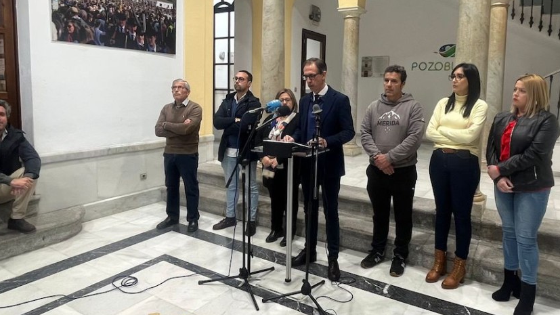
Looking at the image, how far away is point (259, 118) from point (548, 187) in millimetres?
2014

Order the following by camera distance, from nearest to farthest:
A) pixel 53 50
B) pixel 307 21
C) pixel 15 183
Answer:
pixel 15 183 < pixel 53 50 < pixel 307 21

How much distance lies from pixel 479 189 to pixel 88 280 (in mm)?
3448

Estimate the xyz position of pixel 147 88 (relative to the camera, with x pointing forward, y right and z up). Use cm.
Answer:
(538, -166, 87)

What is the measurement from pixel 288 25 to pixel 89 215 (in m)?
5.23

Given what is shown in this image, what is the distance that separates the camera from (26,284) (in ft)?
10.7

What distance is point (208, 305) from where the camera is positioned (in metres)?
2.85

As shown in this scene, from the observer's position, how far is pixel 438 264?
3.10 m

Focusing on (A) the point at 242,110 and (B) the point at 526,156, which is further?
(A) the point at 242,110

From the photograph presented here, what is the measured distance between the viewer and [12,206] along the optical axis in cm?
397

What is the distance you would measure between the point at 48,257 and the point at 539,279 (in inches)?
157

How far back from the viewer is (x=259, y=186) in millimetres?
4966

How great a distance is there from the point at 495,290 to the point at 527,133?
1253 millimetres

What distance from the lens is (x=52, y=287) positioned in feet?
10.5

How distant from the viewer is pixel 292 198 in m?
2.75

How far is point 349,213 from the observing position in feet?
14.0

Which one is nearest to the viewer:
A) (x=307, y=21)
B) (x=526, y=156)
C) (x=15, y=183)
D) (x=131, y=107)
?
(x=526, y=156)

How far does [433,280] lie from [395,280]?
29 centimetres

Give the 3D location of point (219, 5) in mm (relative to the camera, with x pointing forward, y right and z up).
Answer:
(9914, -1401, 3585)

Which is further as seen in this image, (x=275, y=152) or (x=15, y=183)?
(x=15, y=183)

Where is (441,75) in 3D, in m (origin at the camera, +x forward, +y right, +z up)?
(8.98, 3.61, 1.83)

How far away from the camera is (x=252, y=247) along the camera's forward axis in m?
3.86

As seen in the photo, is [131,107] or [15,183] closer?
[15,183]
